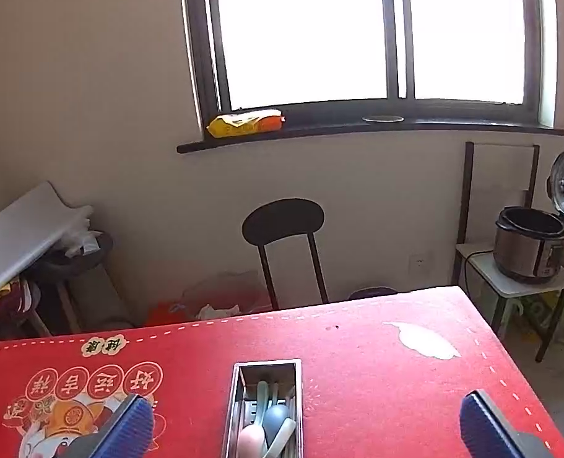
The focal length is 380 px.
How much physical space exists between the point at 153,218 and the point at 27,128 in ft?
2.10

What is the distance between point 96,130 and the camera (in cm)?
122.5

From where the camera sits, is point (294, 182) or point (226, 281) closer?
point (294, 182)

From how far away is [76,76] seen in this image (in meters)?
1.14

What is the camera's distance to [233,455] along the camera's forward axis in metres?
0.40

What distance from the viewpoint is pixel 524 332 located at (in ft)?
4.94

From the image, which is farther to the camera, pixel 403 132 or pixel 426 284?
pixel 426 284

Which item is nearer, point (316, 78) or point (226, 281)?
point (316, 78)

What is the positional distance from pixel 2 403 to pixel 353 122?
1.28 meters

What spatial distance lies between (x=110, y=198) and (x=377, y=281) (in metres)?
1.11

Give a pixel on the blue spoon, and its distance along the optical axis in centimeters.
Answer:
(272, 422), 44.2 centimeters

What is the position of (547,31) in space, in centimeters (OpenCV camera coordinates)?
(109.5, -90.7, 117.6)

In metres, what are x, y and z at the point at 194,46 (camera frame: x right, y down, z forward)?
(-0.308, -0.648, 1.210)

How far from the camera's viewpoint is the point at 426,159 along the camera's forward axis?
1.33 metres

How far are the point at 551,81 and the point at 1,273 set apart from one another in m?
2.11

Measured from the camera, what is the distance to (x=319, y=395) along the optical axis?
1.655 feet

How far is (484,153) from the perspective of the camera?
133.2 cm

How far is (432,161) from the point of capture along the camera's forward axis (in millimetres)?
1339
